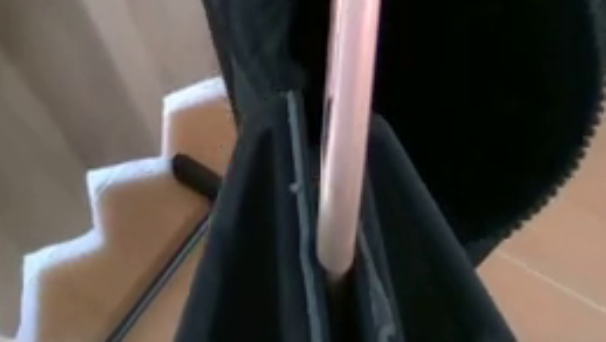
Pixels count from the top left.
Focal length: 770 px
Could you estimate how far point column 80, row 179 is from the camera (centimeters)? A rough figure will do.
115 centimeters
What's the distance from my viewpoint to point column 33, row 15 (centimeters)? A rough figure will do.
85 centimeters
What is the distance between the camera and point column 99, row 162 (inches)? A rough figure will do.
46 inches
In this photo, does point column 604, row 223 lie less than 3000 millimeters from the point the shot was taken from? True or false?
true
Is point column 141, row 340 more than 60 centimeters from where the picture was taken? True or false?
true
